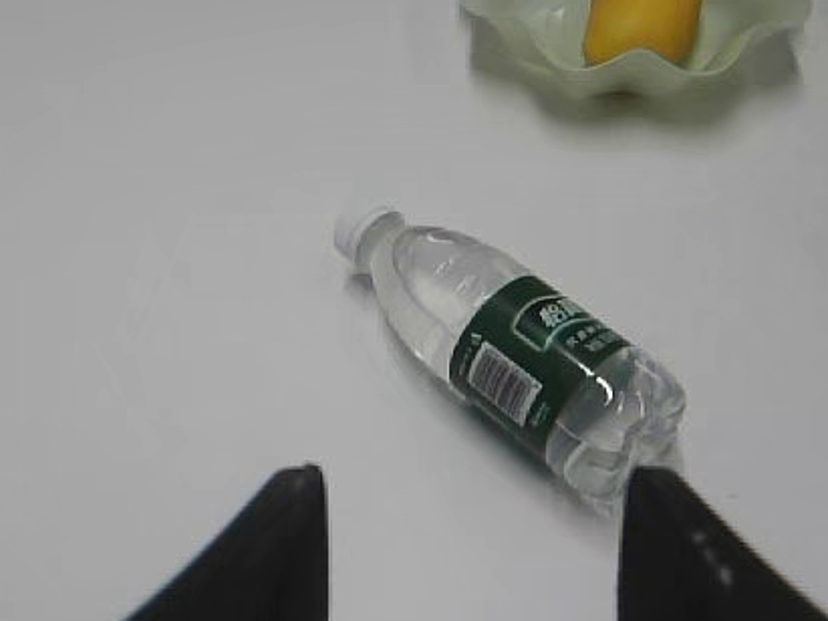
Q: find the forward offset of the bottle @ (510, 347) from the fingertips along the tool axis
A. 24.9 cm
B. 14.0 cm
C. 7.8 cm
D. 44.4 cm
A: A
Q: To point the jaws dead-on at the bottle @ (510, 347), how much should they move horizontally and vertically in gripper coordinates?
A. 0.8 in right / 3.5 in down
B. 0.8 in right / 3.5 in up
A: A
